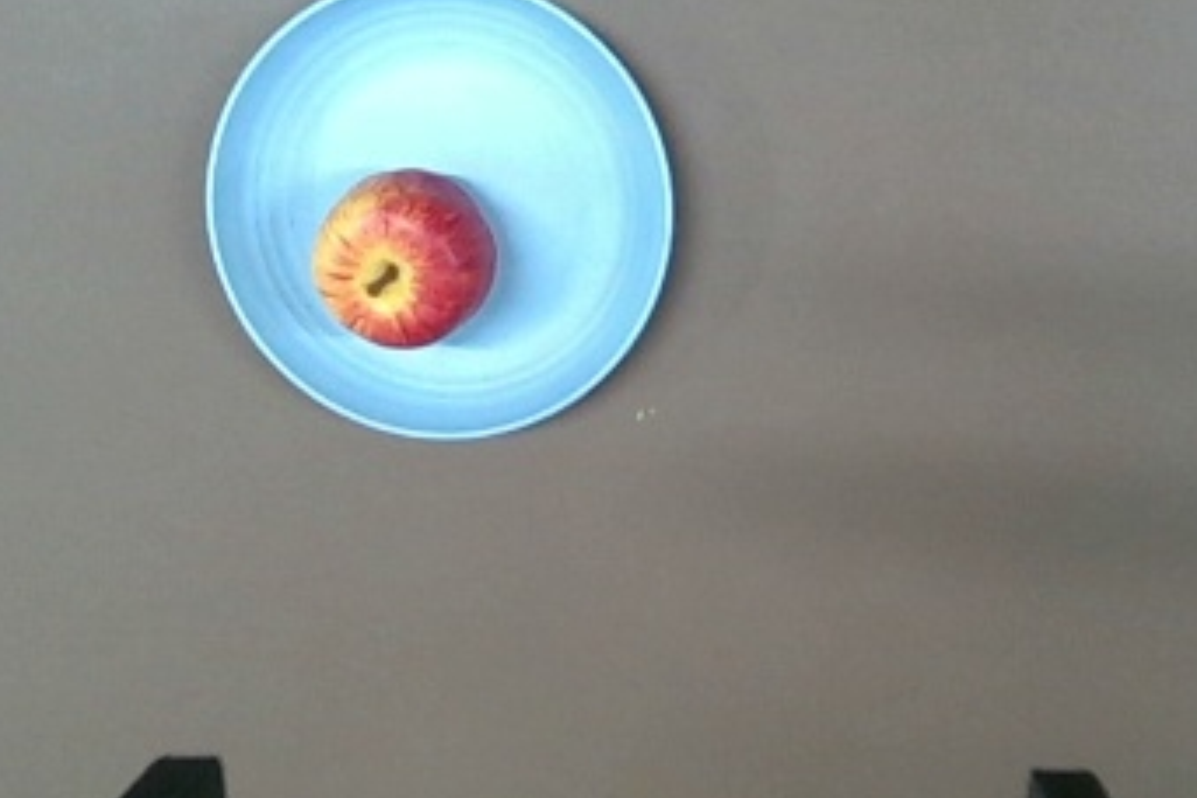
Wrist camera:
Between the apple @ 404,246 and the blue plate @ 460,75, the bigger one in real life is the blue plate.
The way the blue plate @ 460,75 must go, vertically in the frame, to land at the apple is down.
To reach the horizontal middle of the picture, the apple must slide right.
